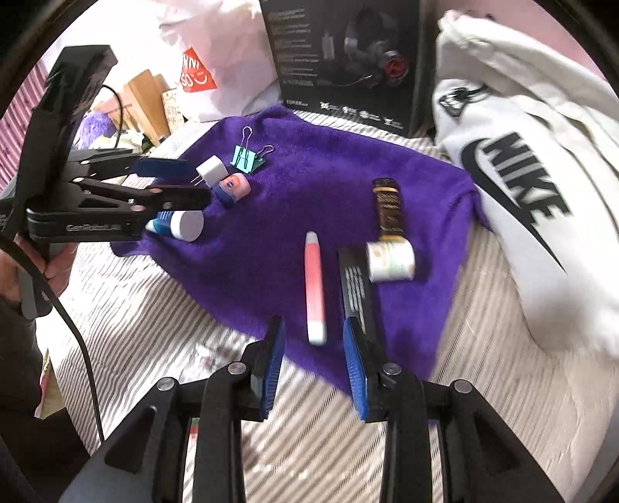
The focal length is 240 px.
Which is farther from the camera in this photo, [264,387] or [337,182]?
[337,182]

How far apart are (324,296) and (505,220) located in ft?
0.549

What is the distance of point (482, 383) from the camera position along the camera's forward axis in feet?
0.445

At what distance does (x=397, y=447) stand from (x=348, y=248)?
6.04 inches

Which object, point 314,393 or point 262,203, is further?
point 262,203

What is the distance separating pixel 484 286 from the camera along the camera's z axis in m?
0.171

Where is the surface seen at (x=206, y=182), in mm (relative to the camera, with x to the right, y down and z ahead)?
(-129, -96, 250)

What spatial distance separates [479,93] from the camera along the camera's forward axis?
0.478ft

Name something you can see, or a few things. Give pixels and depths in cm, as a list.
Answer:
- striped bed cover (128,310): 20.6 cm

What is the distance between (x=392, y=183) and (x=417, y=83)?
5.35 inches

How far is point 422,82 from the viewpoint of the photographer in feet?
0.640

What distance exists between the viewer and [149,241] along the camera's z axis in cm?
19.5

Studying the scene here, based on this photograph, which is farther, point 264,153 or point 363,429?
point 264,153

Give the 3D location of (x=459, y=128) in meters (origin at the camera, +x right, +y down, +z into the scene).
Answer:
(0.147, -0.137, 0.180)

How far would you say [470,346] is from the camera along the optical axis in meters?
0.152

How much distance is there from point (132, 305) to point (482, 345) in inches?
13.65

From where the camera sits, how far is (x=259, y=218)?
22.6 cm

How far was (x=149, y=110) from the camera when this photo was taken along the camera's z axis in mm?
569
